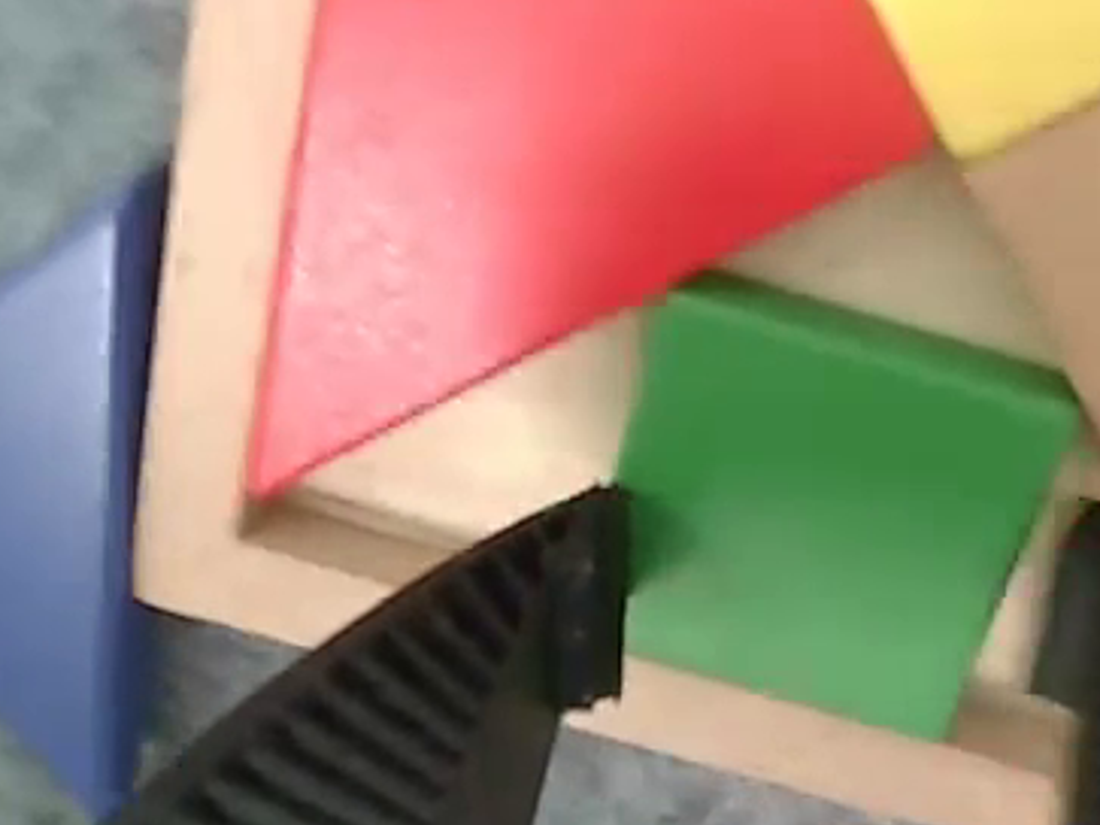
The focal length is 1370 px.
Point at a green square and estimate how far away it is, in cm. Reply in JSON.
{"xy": [837, 471], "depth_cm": 13.4}
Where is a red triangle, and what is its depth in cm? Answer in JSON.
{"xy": [601, 56], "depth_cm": 12.1}
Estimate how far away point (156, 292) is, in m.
0.14
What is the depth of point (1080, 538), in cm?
12.8
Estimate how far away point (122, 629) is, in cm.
14.9
